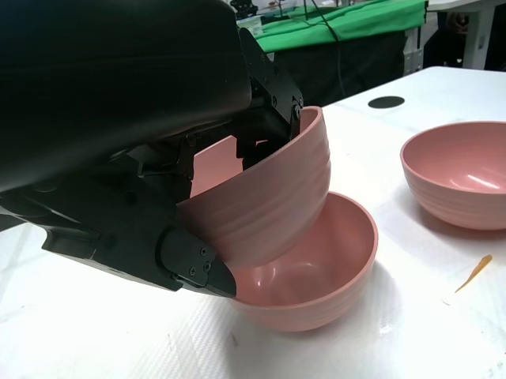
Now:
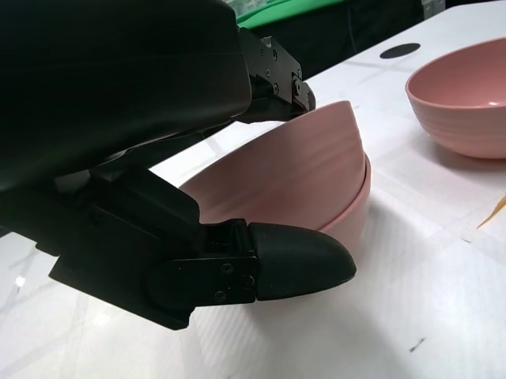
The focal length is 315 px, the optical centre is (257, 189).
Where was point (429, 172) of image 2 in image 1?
[414, 231]
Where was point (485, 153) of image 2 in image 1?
[464, 224]
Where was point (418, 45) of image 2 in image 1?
[402, 99]
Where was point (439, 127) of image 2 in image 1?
[428, 197]
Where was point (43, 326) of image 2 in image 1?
[30, 350]
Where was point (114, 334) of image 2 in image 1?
[113, 365]
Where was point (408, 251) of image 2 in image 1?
[396, 307]
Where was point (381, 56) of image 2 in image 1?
[369, 104]
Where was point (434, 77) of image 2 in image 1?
[423, 146]
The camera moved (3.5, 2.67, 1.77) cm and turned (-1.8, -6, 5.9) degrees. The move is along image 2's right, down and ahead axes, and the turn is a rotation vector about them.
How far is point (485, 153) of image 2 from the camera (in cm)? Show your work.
In image 1: (464, 224)
Lens distortion: small
Without the rotation = (464, 224) rotated by (1.8, 6, -5.9) degrees = (517, 192)
Shift in y = 192 - 153 = 39 px
Pixels from centre = 192 - 189 = 3 px
Depth = (focal length * move down - pixels from centre * move ahead) / shift = (315 * 2.67 - 3 * 1.77) / 39 = (841.05 - 5.31) / 39 = 835.74 / 39 = 21.4 cm
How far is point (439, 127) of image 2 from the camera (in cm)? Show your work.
In image 1: (428, 197)
Lens distortion: small
Without the rotation = (428, 197) rotated by (1.8, 6, -5.9) degrees = (473, 167)
Shift in y = 167 - 127 = 40 px
Pixels from centre = 167 - 189 = -22 px
Depth = (focal length * move down - pixels from centre * move ahead) / shift = (315 * 2.67 - (-22) * 1.77) / 40 = (841.05 - (-38.94)) / 40 = 879.99 / 40 = 22.0 cm
